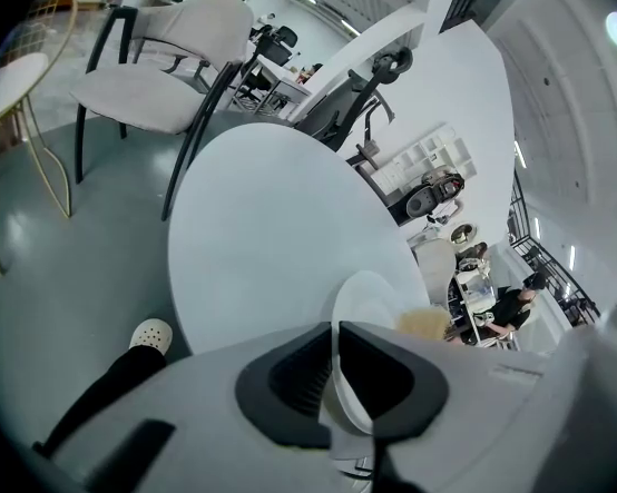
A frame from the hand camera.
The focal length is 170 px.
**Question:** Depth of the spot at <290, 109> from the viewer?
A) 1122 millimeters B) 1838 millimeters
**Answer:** B

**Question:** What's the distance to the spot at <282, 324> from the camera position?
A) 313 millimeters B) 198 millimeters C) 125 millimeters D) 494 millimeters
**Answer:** C

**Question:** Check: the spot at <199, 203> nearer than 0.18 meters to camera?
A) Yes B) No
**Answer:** A

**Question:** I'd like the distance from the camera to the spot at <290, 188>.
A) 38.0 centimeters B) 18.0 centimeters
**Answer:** B

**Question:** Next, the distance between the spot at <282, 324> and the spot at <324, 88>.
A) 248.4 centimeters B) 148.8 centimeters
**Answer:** A

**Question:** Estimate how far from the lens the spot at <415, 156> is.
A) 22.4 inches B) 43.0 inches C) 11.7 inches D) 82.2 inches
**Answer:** D

